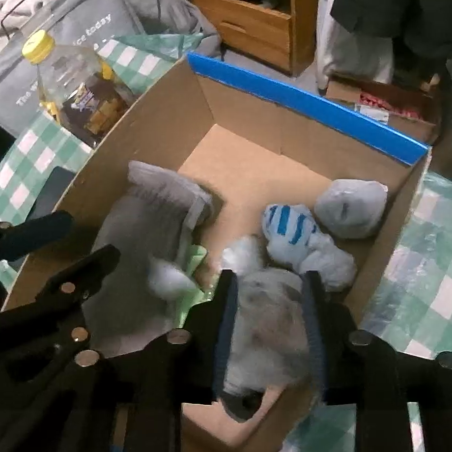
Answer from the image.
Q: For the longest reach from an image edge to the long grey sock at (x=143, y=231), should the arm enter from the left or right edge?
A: right
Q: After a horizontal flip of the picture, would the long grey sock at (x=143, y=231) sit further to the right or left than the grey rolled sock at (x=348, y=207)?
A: right
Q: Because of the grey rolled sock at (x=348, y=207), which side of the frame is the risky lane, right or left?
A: right
